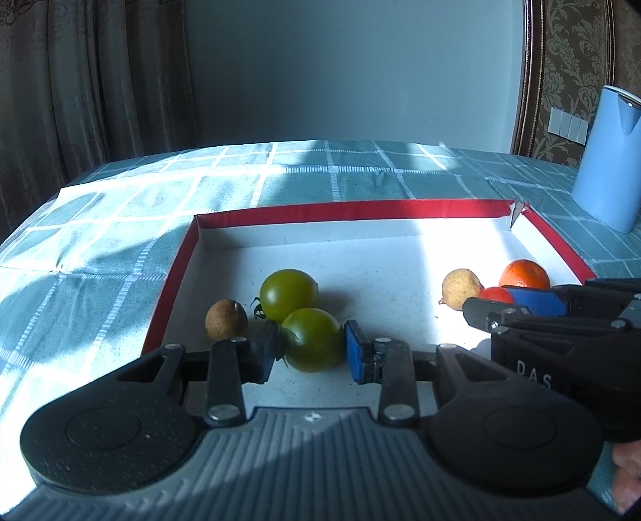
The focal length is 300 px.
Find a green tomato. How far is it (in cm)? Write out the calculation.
Location: (315, 339)
Endpoints: (310, 307), (316, 371)
Size in pixels = √((316 - 310)² + (371 - 307)²) = 64 px
Real size ≈ 3.1 cm
Depth = focal length · real size / size in pixels = 300 · 3.1 / 64 = 14.5 cm
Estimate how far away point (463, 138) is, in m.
0.897
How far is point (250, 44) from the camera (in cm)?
87.6
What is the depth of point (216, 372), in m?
0.078
